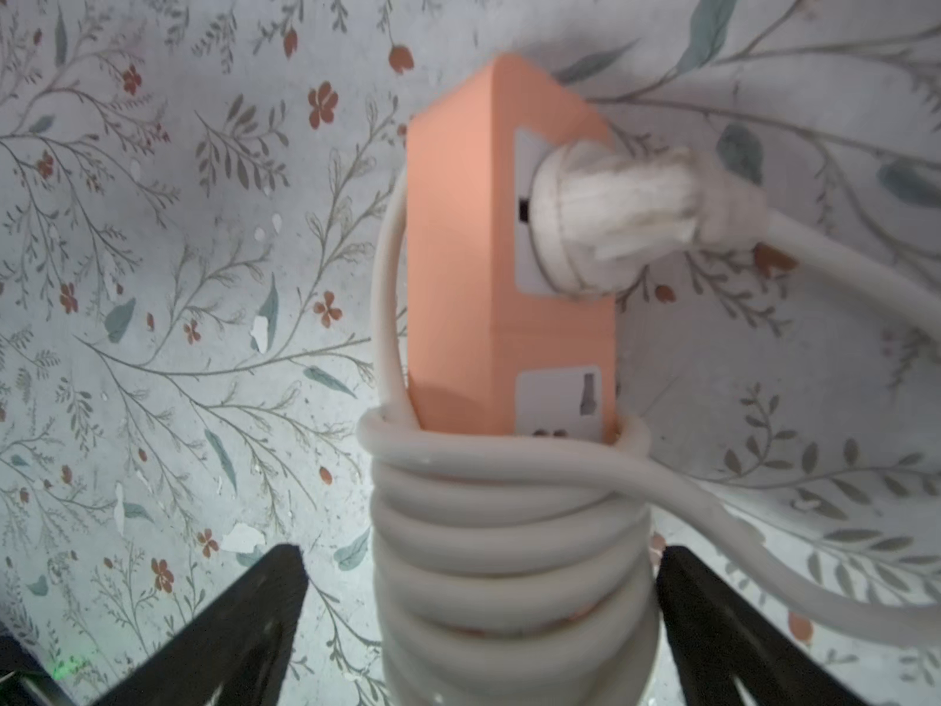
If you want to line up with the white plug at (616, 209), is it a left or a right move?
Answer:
Right
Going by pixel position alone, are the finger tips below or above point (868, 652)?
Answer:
Above
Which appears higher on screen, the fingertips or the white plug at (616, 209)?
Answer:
The white plug at (616, 209)
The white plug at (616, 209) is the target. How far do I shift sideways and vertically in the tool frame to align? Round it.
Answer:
Right by 3 centimetres, up by 7 centimetres
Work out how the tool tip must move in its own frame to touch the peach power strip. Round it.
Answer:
Right by 1 centimetre, up by 5 centimetres, forward by 1 centimetre
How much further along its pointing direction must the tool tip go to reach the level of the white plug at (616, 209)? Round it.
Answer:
Approx. 2 centimetres
